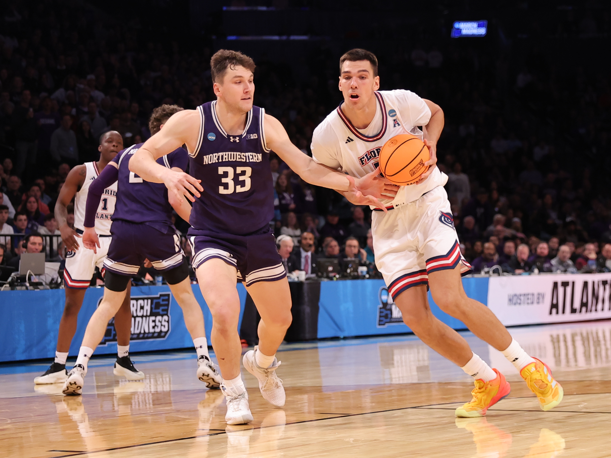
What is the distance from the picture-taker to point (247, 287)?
16.7 ft

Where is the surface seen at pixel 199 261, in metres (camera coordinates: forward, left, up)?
(4.82, 0.68, -0.21)

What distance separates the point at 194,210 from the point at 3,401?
238cm

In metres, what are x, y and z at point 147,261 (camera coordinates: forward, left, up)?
(7.01, 1.47, -0.30)

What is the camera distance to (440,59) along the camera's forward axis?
75.0 ft

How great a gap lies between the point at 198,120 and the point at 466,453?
8.55 feet

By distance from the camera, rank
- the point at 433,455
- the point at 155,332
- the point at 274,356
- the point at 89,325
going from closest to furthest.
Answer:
1. the point at 433,455
2. the point at 274,356
3. the point at 89,325
4. the point at 155,332

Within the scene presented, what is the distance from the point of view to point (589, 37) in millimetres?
24057

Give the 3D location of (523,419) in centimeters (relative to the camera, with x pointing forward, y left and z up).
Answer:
(467, -135, -118)

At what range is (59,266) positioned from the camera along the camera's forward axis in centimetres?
1005

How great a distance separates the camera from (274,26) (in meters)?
21.6

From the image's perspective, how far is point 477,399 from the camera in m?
4.84

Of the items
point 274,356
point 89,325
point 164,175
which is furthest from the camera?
point 89,325

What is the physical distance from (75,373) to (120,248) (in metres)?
1.12

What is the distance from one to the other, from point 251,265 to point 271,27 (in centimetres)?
1776

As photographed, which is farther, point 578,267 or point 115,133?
point 578,267

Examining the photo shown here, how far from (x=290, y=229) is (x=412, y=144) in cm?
864

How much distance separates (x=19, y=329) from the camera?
8.61 m

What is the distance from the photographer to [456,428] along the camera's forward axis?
14.5 ft

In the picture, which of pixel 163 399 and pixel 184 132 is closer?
pixel 184 132

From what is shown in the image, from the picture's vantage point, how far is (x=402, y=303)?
4918 mm

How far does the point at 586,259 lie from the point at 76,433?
1249 centimetres

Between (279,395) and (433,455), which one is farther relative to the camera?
(279,395)
